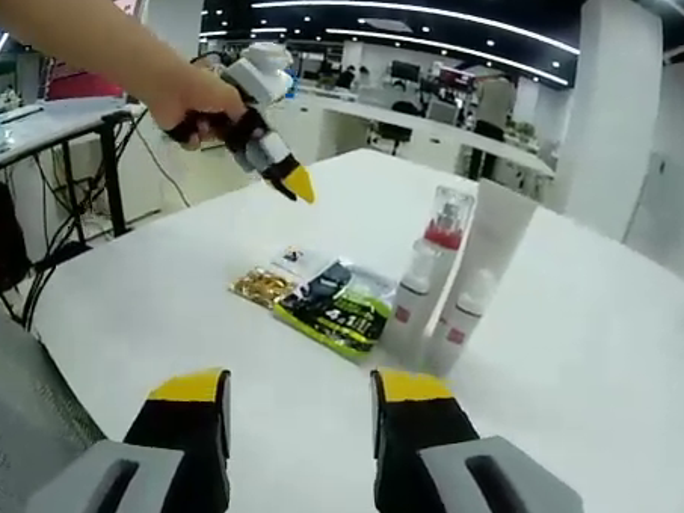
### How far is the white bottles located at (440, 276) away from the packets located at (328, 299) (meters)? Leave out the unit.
0.142

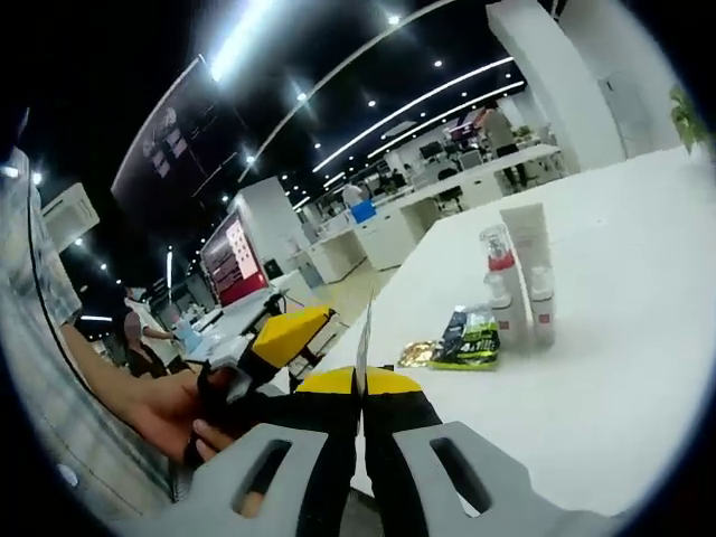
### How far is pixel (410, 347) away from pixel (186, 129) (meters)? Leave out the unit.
0.752

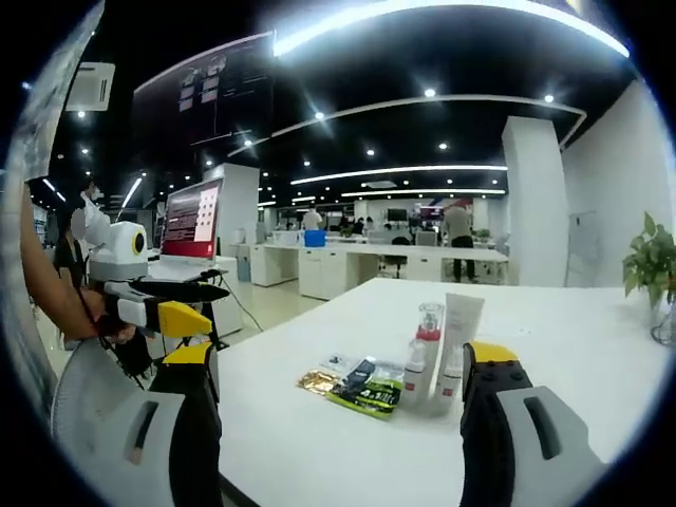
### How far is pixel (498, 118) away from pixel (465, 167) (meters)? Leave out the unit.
2.001

